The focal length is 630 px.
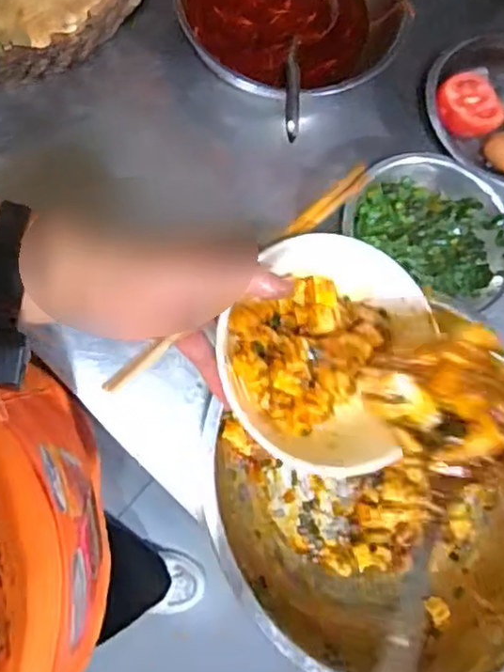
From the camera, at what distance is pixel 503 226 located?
0.693 meters

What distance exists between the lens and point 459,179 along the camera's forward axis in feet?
2.263

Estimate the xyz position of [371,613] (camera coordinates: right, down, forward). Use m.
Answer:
(0.091, 0.221, 0.662)

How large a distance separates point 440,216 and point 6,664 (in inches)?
21.97

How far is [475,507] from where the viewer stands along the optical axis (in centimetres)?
69.4

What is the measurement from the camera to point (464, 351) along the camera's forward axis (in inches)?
13.91

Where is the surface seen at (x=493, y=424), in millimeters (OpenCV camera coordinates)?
(114, 35, 366)

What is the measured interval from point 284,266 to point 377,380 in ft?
0.359

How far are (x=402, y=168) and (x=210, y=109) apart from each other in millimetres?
215

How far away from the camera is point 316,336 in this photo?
0.444 meters

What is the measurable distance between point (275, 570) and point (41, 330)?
0.974 feet

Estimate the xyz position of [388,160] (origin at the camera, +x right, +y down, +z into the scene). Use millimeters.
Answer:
(141, -190, 677)

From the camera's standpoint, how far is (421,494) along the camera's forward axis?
664 mm

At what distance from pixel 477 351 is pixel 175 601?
1.151 metres

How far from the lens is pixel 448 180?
694mm

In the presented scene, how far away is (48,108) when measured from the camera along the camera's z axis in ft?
2.123

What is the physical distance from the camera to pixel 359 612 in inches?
25.91
